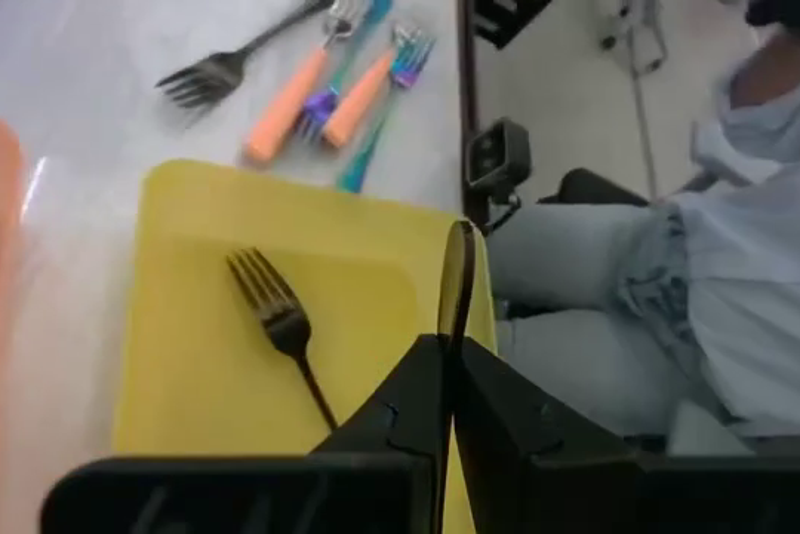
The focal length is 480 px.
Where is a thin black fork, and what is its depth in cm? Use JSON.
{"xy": [271, 298], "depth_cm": 27.2}
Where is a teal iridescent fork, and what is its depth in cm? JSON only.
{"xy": [409, 61], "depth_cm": 39.5}
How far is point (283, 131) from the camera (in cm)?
31.0
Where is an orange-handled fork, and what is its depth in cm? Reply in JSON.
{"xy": [261, 138], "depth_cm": 29.9}
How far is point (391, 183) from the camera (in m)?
0.358
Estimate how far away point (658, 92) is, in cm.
265.9
